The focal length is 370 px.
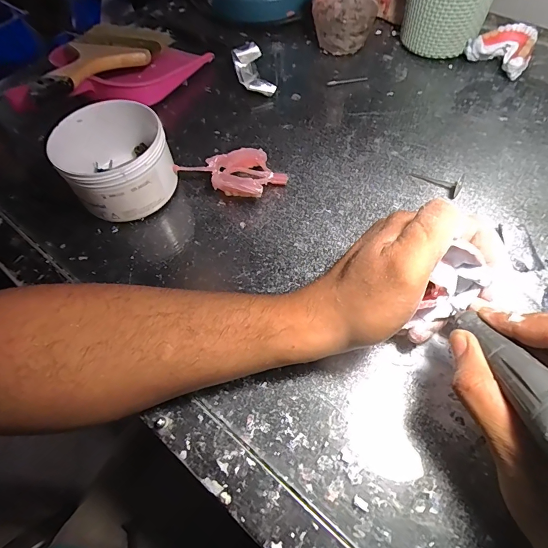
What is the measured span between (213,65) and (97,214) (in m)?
0.248

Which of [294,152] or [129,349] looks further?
[294,152]

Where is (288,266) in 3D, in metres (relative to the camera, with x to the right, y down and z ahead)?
(0.012, -0.006, 0.302)

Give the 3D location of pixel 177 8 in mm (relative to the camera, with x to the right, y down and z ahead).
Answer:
(-135, -373, 521)

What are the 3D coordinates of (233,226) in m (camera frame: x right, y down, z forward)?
(-0.036, -0.041, 0.325)

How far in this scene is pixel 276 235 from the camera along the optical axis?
1.042ft

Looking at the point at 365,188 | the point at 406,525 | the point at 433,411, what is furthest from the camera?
the point at 365,188

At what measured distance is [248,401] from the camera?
250 millimetres

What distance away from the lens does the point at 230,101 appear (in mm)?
414

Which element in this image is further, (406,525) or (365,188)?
(365,188)

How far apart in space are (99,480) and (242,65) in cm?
53.2

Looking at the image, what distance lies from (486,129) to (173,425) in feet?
1.299

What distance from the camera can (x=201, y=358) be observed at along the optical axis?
0.701 feet

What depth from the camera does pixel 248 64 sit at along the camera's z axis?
1.421 ft

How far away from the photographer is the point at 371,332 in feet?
0.672

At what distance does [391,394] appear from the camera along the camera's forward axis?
0.810 feet

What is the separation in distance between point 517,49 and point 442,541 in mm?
477

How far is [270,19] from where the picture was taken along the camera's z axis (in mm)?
495

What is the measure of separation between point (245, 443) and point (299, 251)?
15.1 cm

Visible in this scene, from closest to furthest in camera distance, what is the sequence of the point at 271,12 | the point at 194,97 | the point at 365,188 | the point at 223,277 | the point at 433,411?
the point at 433,411 < the point at 223,277 < the point at 365,188 < the point at 194,97 < the point at 271,12

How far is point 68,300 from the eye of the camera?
0.724ft

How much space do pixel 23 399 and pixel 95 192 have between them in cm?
16.1
